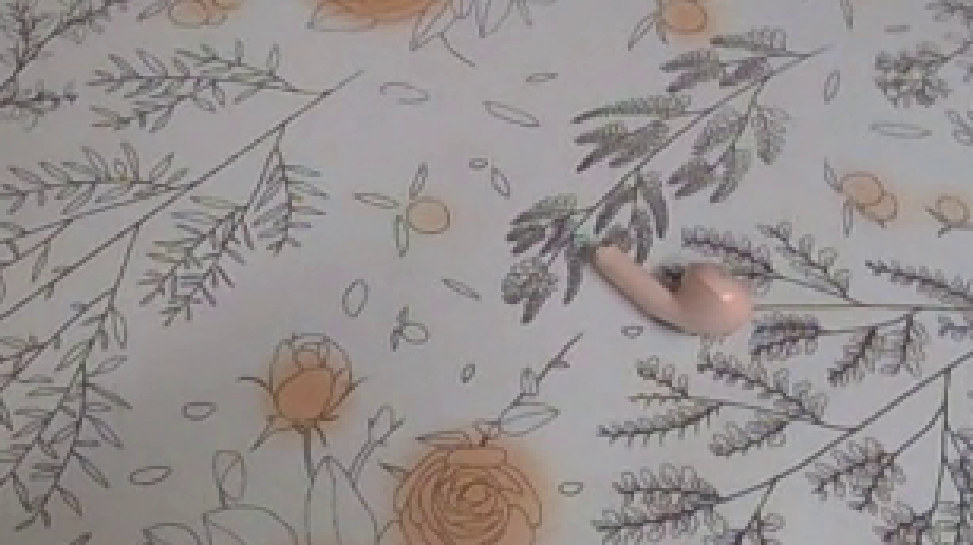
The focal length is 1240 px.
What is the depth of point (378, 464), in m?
0.234
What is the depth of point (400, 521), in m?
0.228
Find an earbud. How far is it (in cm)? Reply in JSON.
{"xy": [711, 302], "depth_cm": 25.0}
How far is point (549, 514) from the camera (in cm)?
23.0
